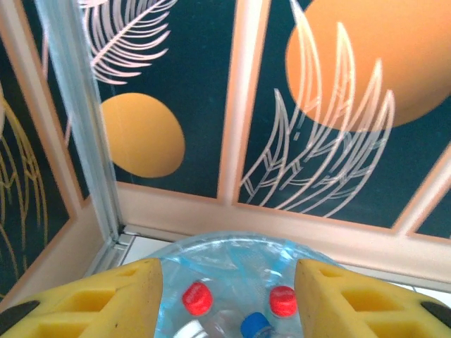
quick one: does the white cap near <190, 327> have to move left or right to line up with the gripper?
right
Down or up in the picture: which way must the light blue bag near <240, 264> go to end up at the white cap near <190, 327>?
down
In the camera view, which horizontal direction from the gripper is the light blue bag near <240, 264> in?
right
